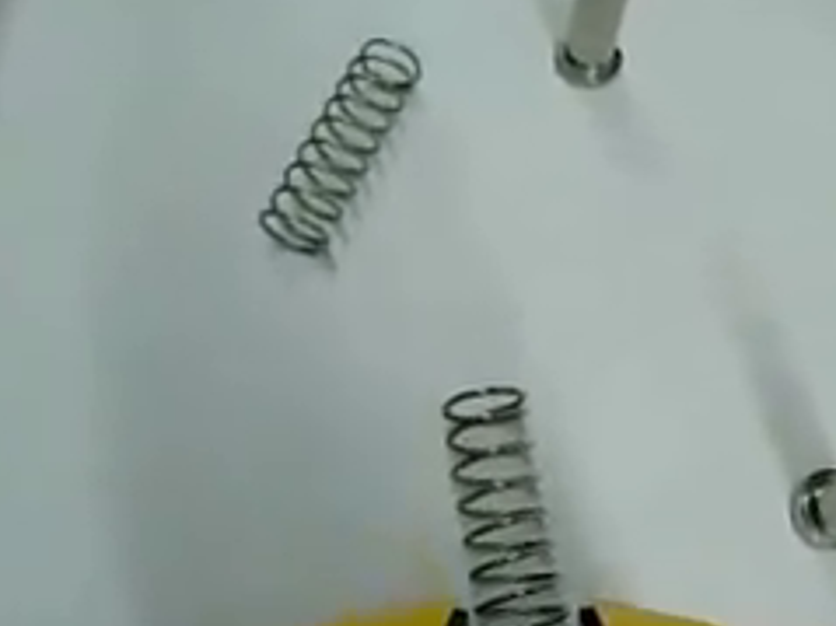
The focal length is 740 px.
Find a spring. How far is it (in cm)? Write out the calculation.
Pixel: (501, 491)
Opposite edges: (463, 540), (546, 524)
Size in pixels = √((546 - 463)² + (540 - 524)²) = 85 px
Real size ≈ 1.5 cm
Depth = focal length · real size / size in pixels = 740 · 1.5 / 85 = 13.1 cm
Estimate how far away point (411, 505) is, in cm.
13.0
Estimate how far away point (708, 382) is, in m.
0.141
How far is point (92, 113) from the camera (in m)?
0.165
